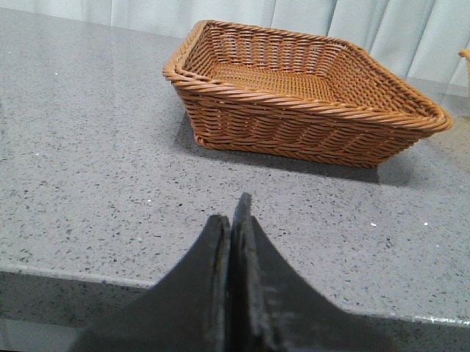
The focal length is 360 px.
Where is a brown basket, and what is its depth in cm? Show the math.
Pixel: (294, 124)
Opposite edges: (166, 78), (448, 114)
Span in the image = √((448 - 166)² + (114 - 78)²) = 284 px
Physical span ≈ 23.3 cm
Depth = focal length × physical span / span in the image = 360 × 23.3 / 284 = 29.5 cm
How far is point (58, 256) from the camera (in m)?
0.190
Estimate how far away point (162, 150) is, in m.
0.306
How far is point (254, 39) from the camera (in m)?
0.563
